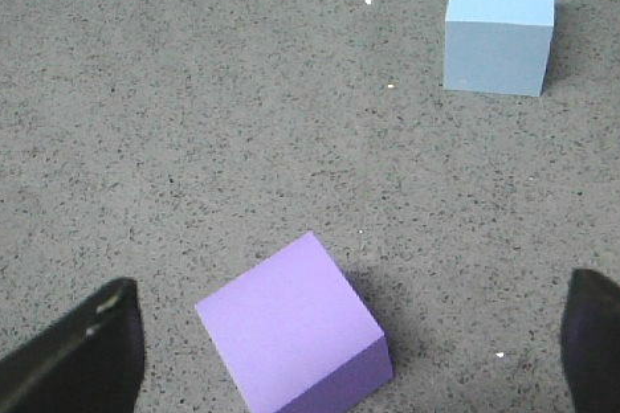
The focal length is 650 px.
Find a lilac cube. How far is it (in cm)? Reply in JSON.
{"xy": [301, 346], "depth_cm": 27.1}
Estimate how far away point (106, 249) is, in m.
0.375
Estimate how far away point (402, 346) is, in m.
0.326
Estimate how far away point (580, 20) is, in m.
0.436
